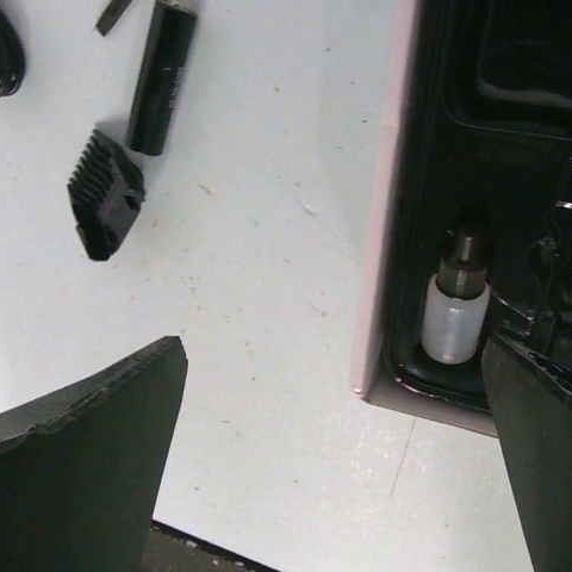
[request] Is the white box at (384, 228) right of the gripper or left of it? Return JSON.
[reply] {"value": "right"}
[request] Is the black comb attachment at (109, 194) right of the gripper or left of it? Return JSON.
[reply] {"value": "left"}
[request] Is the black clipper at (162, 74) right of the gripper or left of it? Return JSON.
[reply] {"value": "left"}
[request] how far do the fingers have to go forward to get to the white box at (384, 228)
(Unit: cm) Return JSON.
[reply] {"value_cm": 3.9}
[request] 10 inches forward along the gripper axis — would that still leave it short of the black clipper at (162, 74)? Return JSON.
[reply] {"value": false}
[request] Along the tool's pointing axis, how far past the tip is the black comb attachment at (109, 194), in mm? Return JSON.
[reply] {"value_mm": 120}
